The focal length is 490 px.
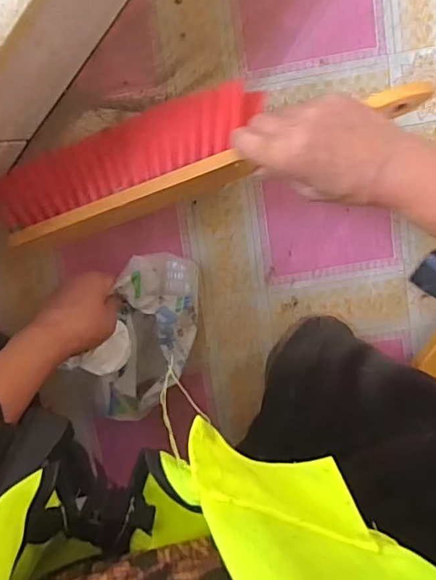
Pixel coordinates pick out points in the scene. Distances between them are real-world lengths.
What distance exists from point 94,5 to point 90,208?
0.185 metres

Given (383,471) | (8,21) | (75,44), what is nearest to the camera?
(8,21)

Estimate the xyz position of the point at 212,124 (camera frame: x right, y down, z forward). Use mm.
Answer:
(-6, -150, 418)

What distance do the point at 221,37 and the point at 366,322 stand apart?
1.224ft

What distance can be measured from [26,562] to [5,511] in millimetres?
89

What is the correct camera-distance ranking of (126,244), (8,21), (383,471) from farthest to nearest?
(126,244)
(383,471)
(8,21)

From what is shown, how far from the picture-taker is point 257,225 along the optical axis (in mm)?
568

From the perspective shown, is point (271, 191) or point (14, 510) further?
point (271, 191)

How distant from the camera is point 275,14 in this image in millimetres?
491

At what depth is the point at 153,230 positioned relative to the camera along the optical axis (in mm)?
554

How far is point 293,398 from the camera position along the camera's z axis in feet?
1.751

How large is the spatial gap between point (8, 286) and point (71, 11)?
13.05 inches

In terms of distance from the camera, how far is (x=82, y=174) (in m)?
0.440

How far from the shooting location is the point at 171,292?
1.807 ft

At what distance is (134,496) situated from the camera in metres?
0.256

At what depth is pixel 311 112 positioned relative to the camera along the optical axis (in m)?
0.363

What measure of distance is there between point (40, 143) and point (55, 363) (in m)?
0.252

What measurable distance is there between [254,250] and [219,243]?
1.62 inches

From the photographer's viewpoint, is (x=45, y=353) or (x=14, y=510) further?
(x=45, y=353)

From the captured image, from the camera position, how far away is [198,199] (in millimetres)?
553

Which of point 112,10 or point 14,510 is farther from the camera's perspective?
point 112,10

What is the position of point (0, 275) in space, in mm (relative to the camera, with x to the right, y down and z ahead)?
(-256, -20, 559)

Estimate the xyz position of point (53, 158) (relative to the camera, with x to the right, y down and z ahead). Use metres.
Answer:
(-0.161, -0.128, 0.446)
